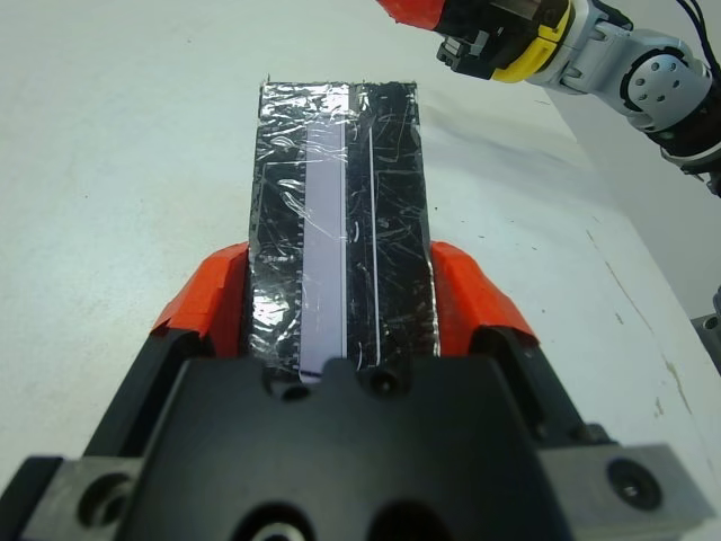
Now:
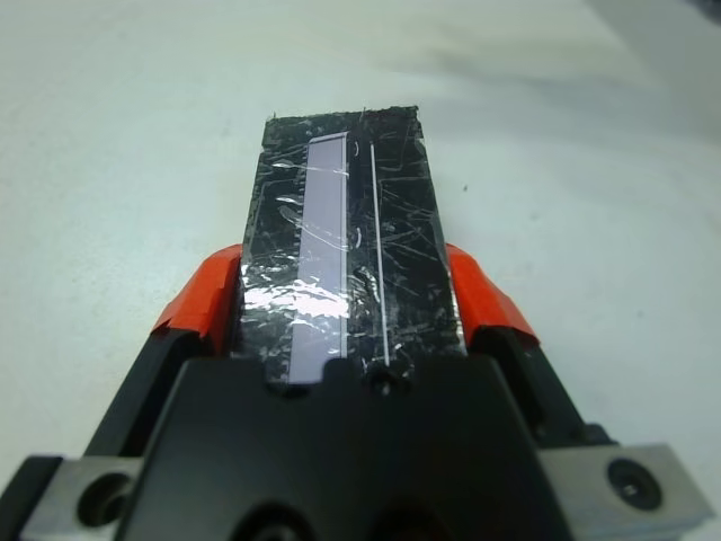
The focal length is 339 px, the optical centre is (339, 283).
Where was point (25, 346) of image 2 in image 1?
[102, 222]
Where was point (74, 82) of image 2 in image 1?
[148, 68]
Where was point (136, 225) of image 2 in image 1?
[190, 170]
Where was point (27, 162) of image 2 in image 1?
[109, 112]
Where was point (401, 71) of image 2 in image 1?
hidden
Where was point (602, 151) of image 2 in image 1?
[526, 201]
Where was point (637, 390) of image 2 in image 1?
hidden
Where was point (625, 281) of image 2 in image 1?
[523, 276]
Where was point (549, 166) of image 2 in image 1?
[487, 201]
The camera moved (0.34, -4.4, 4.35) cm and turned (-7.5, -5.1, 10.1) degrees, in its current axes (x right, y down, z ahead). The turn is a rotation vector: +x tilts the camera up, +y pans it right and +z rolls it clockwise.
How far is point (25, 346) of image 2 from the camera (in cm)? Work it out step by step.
In image 1: (102, 222)
Lens distortion: small
Without the rotation = (102, 222) rotated by (7.5, 5.1, -10.1) degrees = (129, 219)
Parallax in y = 219 - 346 = -127 px
Pixels from centre = 219 - 283 = -64 px
Depth = (focal length * move down - pixels from centre * move ahead) / parallax = (339 * (-4.4) - (-64) * 4.35) / (-127) = (-1491.6 - (-278.4)) / (-127) = -1213.2 / (-127) = 9.6 cm
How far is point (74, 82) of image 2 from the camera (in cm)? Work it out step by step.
In image 1: (148, 68)
Lens distortion: small
Without the rotation = (148, 68) rotated by (7.5, 5.1, -10.1) degrees = (132, 51)
Parallax in x = 132 - 74 = 58 px
Pixels from centre = 132 - 339 = -207 px
Depth = (focal length * move right - pixels from centre * move ahead) / parallax = (339 * 0.34 - (-207) * 4.35) / 58 = (115.26 - (-900.45)) / 58 = 1015.71 / 58 = 17.5 cm
